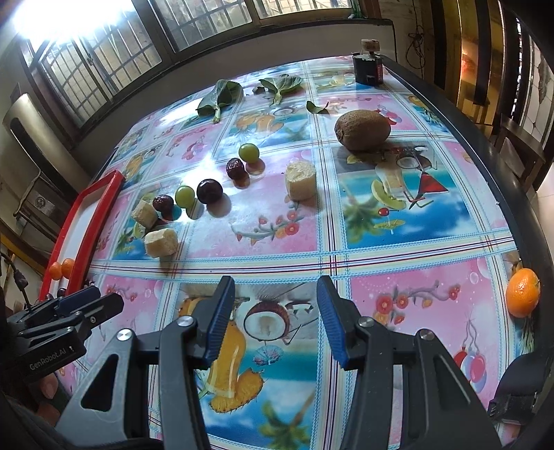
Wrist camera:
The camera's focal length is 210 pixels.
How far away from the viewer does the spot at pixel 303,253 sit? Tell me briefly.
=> Looks like 16.1cm.
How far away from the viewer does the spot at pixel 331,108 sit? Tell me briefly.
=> Looks like 27.3cm.
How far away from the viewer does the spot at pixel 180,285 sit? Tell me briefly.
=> Looks like 17.6cm.
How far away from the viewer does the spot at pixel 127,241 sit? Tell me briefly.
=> Looks like 23.7cm.
